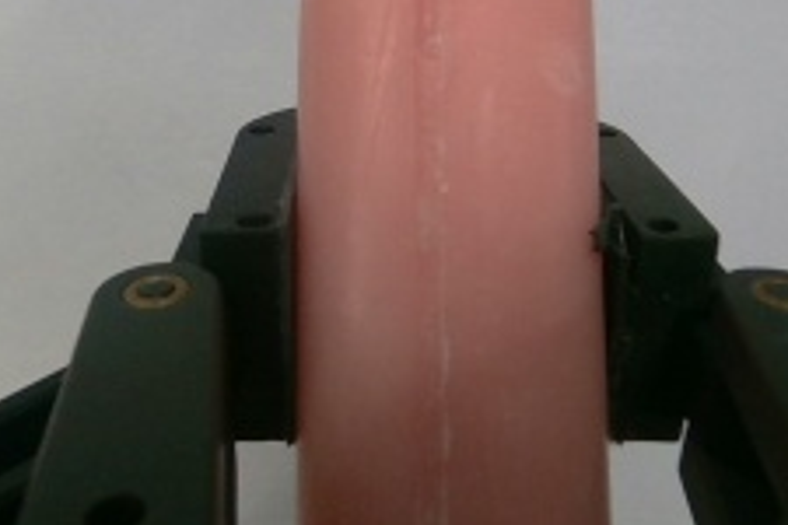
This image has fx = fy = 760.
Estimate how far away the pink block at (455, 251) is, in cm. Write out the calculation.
Actual size ≈ 3.1 cm
Edge pixels: (298, 255), (589, 248)
Size in pixels = √((589 - 298)² + (255 - 248)²) = 291 px
Depth = focal length × actual size / size in pixels = 760 × 3.1 / 291 = 8.1 cm
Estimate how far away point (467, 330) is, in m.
0.076
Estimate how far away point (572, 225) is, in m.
0.079
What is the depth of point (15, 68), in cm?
18.1
